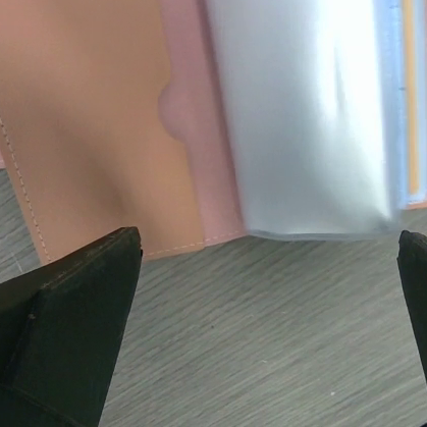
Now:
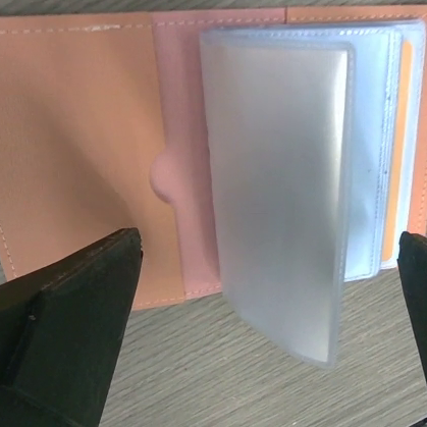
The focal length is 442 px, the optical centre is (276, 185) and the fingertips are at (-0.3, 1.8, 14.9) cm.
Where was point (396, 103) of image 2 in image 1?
[402, 18]
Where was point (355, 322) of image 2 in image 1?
[387, 274]
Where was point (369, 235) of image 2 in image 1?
[391, 175]
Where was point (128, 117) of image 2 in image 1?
[133, 52]
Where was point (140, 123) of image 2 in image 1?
[144, 58]
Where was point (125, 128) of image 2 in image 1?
[131, 64]
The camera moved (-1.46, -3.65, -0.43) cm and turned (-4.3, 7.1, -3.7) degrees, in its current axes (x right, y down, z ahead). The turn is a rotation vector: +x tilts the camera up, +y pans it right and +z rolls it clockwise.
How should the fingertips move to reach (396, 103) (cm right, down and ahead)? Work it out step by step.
Same point in image 1: (402, 18)
Lens distortion: small
With the camera's turn undone = (402, 18) rotated by (4.3, -7.1, 3.7) degrees = (359, -9)
Disparity in y = -9 - 103 = -112 px
Pixels from centre = -9 - 185 = -194 px
Depth = (focal length × move down - pixels from centre × move ahead) / disparity = (442 × (-3.65) - (-194) × (-0.43)) / (-112) = (-1613.3 - 83.42) / (-112) = -1696.72 / (-112) = 15.1 cm
Right of the camera = (x - centre x) × depth / focal length = (396 - 276) × 15.1 / 442 = 4.1 cm
Down from the camera = (y - centre y) × depth / focal length = (103 - 185) × 15.1 / 442 = -2.8 cm
Offset = (right, down, depth) - fingertips = (4.1, -2.8, 15.1) - (-0.3, 1.8, 14.9) = (4.4, -4.6, 0.2) cm
Between the fingers? no
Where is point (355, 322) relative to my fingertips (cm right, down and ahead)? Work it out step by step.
Same point in image 1: (387, 274)
Lens distortion: small
With the camera's turn undone = (387, 274) rotated by (4.3, -7.1, 3.7) degrees = (325, 243)
Disparity in y = 243 - 322 = -79 px
Pixels from centre = 243 - 185 = 58 px
Depth = (focal length × move down - pixels from centre × move ahead) / disparity = (442 × (-3.65) - 58 × (-0.43)) / (-79) = (-1613.3 - (-24.94)) / (-79) = -1588.36 / (-79) = 20.1 cm
Right of the camera = (x - centre x) × depth / focal length = (355 - 276) × 20.1 / 442 = 3.6 cm
Down from the camera = (y - centre y) × depth / focal length = (322 - 185) × 20.1 / 442 = 6.2 cm
Offset = (right, down, depth) - fingertips = (3.6, 6.2, 20.1) - (-0.3, 1.8, 14.9) = (3.9, 4.4, 5.2) cm
Between the fingers? no
